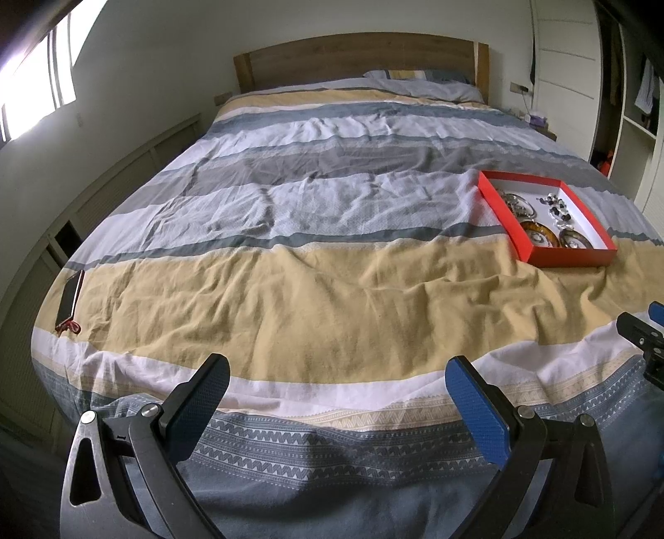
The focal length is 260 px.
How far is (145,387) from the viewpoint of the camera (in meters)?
0.188

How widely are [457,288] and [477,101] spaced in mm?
1607

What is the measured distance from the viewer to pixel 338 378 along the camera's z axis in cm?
19.6

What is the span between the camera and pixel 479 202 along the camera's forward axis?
344 millimetres

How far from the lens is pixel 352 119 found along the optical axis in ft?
2.588

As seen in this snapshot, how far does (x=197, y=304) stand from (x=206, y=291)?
0.022 meters

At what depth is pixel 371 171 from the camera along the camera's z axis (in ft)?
1.446

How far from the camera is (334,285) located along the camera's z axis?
25.1cm

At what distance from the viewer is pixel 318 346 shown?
212mm

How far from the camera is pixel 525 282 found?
0.768ft

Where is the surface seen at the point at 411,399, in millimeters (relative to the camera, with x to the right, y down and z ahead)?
(47, 74, 145)

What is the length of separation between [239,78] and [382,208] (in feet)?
6.151

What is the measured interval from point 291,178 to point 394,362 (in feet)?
1.320

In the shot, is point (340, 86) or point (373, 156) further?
point (340, 86)

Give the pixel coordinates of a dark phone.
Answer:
(69,297)

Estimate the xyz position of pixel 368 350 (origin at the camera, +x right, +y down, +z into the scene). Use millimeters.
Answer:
(26, 56, 202)

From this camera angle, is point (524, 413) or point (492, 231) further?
point (492, 231)

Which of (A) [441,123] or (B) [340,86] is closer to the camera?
(A) [441,123]
